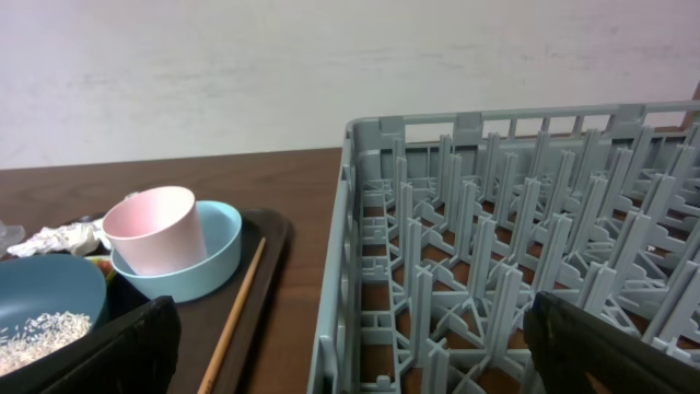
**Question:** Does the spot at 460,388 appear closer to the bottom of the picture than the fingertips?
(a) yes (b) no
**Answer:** a

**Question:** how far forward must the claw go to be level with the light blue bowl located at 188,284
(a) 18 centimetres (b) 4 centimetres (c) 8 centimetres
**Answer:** a

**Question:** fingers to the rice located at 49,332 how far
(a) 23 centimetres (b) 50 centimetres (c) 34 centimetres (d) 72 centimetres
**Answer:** c

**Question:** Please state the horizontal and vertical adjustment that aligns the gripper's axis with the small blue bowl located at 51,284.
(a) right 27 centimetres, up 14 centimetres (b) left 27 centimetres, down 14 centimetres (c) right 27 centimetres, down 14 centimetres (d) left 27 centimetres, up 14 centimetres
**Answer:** b

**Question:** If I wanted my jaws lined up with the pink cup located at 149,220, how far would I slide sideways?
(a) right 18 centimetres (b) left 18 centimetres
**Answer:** b

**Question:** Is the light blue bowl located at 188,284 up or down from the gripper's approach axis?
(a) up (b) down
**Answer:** b

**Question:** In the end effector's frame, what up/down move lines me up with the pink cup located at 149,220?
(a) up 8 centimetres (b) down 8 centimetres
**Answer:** b

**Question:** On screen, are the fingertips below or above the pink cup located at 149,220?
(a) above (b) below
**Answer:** b

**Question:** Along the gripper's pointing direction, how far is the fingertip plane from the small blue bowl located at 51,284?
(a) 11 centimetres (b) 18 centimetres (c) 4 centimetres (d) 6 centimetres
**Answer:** b

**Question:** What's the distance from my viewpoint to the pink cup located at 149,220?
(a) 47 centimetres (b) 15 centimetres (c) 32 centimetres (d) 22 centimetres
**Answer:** c

